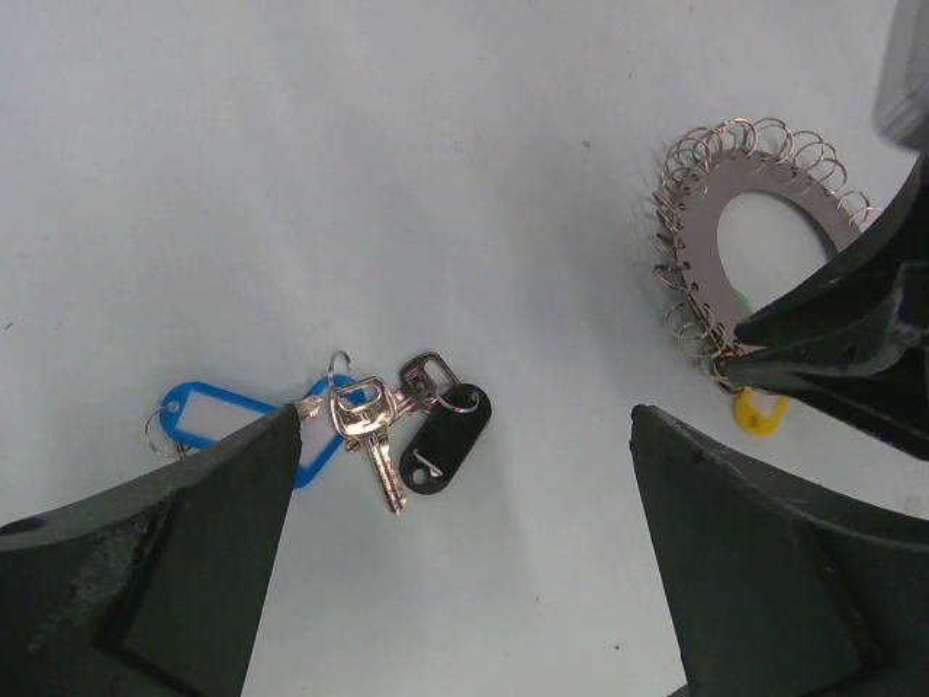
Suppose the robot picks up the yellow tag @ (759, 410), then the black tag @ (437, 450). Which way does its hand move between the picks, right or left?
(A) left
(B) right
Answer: A
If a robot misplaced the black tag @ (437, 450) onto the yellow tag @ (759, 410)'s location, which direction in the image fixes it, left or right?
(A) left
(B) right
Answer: A
